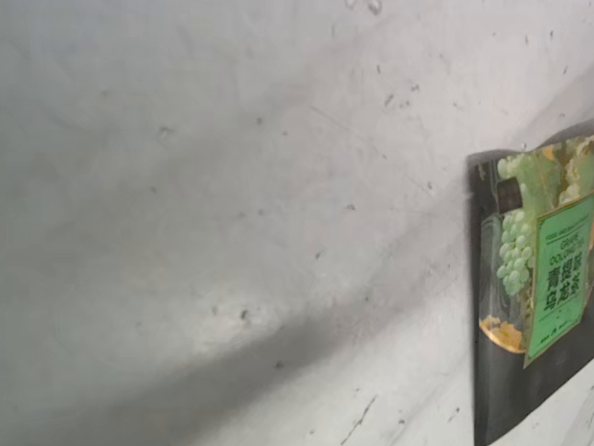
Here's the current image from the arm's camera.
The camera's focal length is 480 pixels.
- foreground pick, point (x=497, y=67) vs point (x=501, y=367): point (x=497, y=67)
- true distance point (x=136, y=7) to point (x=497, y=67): 3.2 inches
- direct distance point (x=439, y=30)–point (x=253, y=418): 3.4 inches
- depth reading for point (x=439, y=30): 4.1 inches
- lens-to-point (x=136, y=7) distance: 3.0 inches
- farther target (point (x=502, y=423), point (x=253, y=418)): point (x=502, y=423)
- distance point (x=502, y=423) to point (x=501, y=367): 0.9 inches
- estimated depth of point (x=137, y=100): 3.1 inches
